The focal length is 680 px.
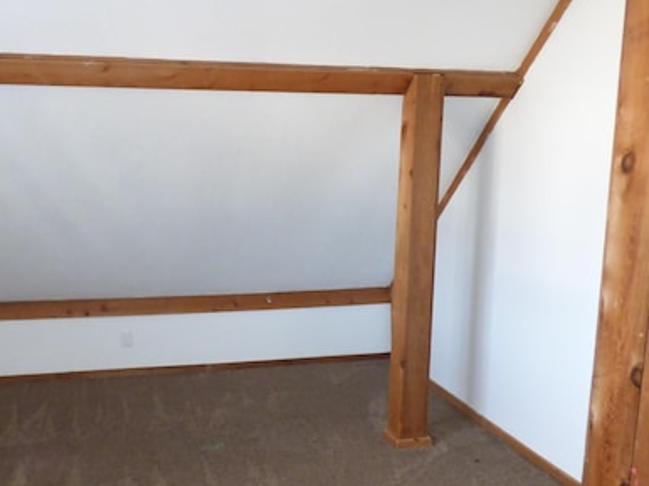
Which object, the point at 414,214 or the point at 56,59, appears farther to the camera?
the point at 414,214

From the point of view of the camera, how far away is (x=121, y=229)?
3.53 m

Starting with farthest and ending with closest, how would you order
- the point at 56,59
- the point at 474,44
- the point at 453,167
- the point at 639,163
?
the point at 453,167, the point at 474,44, the point at 56,59, the point at 639,163

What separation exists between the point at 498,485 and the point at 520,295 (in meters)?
0.89

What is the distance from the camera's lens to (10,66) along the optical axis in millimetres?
2438

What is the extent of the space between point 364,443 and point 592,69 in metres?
1.89

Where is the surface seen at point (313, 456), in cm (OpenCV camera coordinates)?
(-5, 98, 307)

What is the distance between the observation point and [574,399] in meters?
2.91

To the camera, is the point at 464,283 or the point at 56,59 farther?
the point at 464,283

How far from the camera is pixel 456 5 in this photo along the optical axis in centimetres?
282

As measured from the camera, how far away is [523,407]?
10.6ft

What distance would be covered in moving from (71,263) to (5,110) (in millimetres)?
1206

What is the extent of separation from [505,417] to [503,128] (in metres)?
1.40

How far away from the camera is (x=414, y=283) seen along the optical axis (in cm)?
312

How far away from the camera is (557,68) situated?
3.00 m

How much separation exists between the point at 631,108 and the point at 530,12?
1.00m

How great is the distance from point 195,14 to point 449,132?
4.95 ft

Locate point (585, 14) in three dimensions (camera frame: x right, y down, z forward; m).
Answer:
(1.01, -0.89, 2.84)

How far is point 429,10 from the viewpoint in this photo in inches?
110

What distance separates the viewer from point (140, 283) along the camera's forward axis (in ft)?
13.1

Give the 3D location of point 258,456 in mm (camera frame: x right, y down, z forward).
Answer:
(-306, 985, 3050)

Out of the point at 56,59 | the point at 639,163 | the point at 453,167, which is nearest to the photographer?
the point at 639,163
